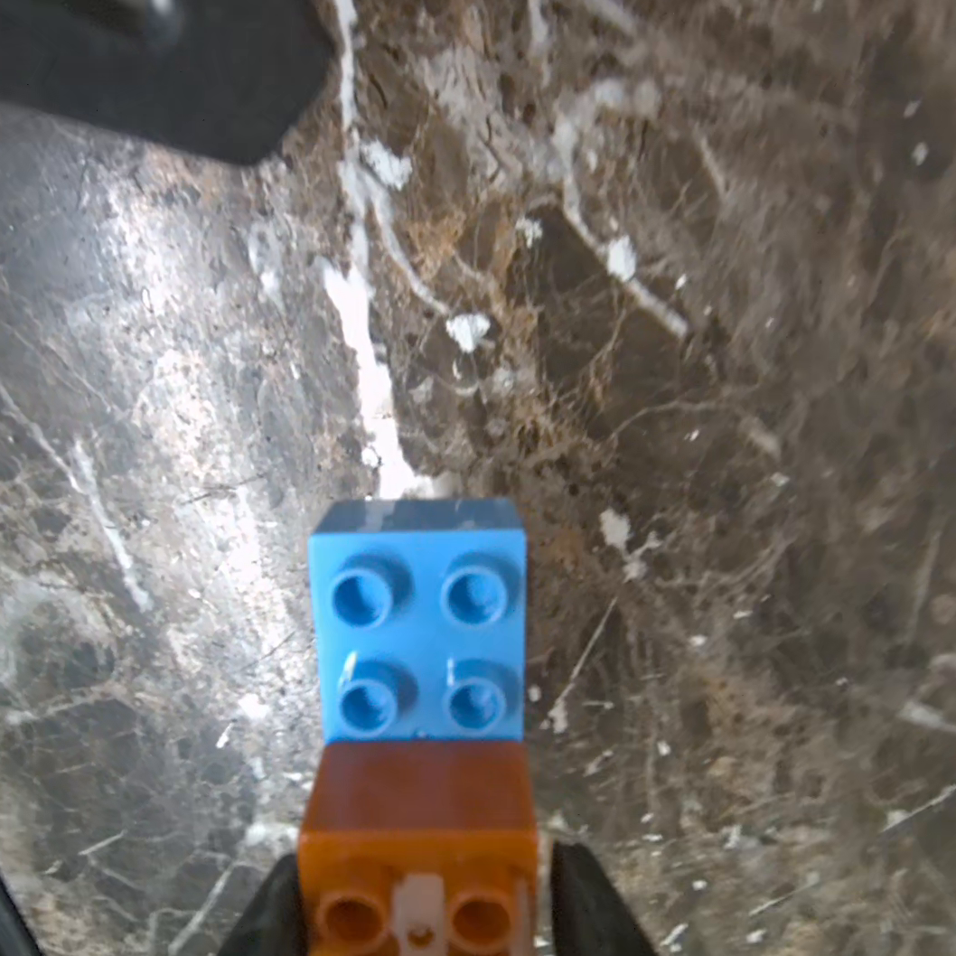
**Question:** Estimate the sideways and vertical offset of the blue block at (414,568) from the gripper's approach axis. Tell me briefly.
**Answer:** It's 0.4 cm left and 4.5 cm up.

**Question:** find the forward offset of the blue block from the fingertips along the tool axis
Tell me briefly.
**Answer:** 1.5 cm ahead.

